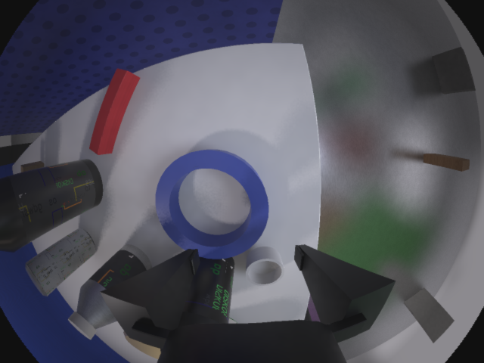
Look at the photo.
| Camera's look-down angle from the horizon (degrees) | 78 |
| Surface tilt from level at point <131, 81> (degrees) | 90 |
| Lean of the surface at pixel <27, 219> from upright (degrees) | 0 |
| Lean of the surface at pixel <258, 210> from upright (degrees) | 90 |
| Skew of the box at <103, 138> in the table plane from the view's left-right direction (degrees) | 63 |
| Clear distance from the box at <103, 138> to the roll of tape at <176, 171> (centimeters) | 8.6 |
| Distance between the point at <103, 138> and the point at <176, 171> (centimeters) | 9.9 |
